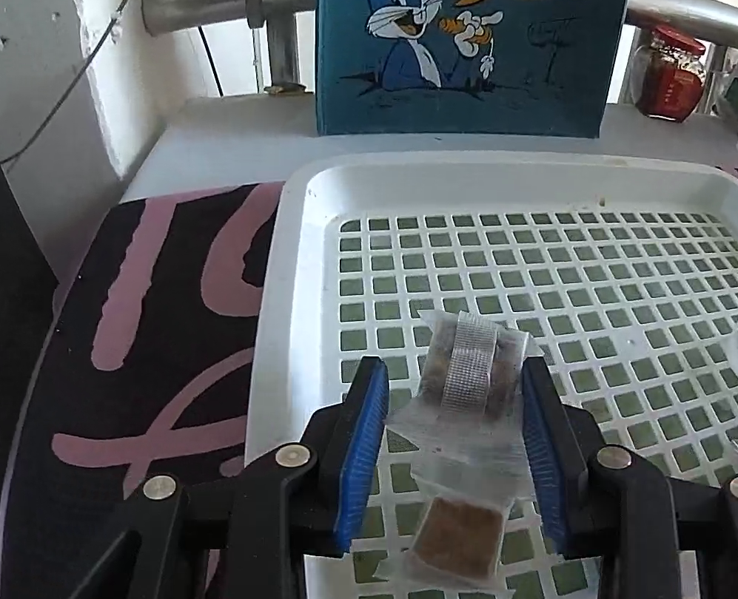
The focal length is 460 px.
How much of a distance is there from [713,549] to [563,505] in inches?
1.19

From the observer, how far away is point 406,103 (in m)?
0.345

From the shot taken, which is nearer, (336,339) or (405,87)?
(336,339)

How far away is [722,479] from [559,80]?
1.093 feet

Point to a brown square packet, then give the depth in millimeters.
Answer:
(455, 534), 123 millimeters

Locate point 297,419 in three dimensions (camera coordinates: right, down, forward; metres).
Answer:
(-0.025, 0.040, 0.148)

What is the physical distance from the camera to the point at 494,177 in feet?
0.818

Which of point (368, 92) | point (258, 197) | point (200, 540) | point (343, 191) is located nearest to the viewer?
point (200, 540)

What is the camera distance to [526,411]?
0.336 feet

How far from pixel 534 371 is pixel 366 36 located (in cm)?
30.1

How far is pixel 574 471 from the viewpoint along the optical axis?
70 mm

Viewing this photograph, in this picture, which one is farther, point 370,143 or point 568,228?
point 370,143

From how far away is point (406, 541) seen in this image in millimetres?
136

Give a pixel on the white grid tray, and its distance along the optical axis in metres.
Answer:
[291,275], 0.186 metres

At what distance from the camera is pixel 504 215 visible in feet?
0.825

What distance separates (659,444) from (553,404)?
0.103 m

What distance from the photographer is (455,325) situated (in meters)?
0.117

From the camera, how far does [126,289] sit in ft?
0.755

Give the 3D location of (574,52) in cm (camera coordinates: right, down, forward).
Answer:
(16.8, -20.7, 31.3)
